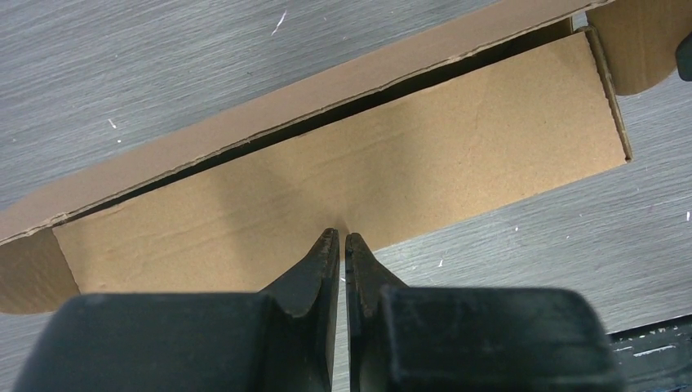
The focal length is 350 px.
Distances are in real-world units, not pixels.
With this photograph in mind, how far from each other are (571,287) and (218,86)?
39.2 cm

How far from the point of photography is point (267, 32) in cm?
32.2

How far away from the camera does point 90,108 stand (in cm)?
33.6

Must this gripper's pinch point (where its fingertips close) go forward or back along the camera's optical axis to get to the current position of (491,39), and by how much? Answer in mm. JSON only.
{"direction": "back", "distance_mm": 30}

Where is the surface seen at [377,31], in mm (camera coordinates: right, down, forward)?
(29, -151, 319)

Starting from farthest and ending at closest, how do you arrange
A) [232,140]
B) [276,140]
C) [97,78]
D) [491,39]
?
[97,78], [276,140], [232,140], [491,39]

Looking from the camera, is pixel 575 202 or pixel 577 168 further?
pixel 575 202

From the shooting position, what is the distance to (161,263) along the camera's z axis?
16.5cm

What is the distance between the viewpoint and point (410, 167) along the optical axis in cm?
15.4

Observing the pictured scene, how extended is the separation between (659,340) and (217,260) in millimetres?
428

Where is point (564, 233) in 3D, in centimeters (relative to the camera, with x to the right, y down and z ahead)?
(21.0, 3.3, 33.6)

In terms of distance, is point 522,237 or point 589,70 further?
point 522,237

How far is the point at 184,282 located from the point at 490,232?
0.277 metres

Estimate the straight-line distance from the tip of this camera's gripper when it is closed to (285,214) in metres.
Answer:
0.029

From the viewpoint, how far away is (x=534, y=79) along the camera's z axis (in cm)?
14.9

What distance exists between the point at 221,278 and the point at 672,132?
404 millimetres

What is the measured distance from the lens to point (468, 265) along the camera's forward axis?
344 mm

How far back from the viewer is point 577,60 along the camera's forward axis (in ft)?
0.484

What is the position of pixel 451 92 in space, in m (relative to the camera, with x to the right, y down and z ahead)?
(0.045, -0.045, 0.151)

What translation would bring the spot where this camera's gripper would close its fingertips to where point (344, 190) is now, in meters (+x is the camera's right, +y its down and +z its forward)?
(0.002, -0.021, 0.008)

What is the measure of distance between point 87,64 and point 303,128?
29.8cm

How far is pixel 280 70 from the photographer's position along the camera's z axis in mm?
326

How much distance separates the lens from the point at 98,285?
6.64 inches

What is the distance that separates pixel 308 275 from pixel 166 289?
0.107 meters

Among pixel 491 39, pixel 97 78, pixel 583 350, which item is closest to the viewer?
pixel 583 350

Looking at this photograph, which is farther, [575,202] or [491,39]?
[575,202]

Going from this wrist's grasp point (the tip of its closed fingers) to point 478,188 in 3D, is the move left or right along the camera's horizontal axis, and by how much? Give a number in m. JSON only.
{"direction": "right", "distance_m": 0.061}
